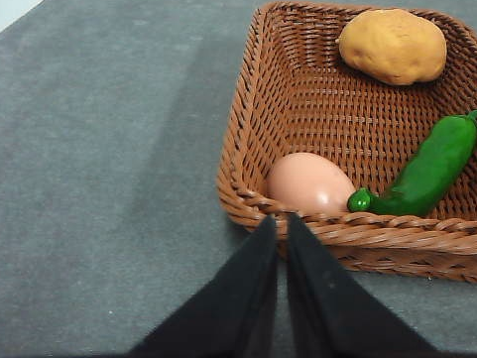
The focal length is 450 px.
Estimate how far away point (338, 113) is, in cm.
37.3
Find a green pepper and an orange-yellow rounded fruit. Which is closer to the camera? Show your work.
Green pepper: pixel (429, 174), depth ≈ 26.9 cm
Orange-yellow rounded fruit: pixel (395, 46), depth ≈ 37.4 cm
Depths: 26.9 < 37.4
Answer: green pepper
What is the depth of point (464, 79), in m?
0.367
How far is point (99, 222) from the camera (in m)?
0.269
